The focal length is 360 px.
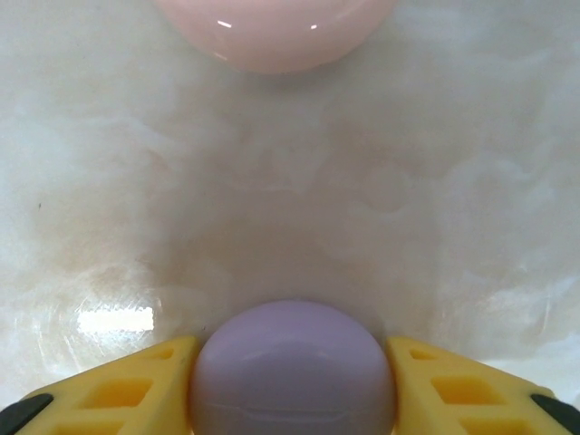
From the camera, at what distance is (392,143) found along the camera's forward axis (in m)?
0.080

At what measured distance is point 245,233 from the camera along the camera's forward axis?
8.6 cm

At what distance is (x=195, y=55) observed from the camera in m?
0.074

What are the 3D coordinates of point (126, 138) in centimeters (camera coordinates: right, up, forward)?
(-3.6, 1.9, 7.9)

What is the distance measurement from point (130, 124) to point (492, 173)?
0.083m

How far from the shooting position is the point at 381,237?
3.39 inches

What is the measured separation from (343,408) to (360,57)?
0.074m

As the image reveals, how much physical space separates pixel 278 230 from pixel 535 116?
0.207 feet

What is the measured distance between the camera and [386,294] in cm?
9.1

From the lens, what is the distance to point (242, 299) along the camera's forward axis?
91 mm

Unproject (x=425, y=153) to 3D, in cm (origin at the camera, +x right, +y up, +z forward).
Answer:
(3.1, 1.5, 8.1)

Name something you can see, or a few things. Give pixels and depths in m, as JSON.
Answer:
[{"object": "pink case", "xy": [272, 32], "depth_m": 0.057}, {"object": "closed purple charging case", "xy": [292, 367], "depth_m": 0.075}]

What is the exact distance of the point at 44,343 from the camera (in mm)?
94

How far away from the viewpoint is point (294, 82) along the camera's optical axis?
2.99 inches

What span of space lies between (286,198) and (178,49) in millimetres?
39
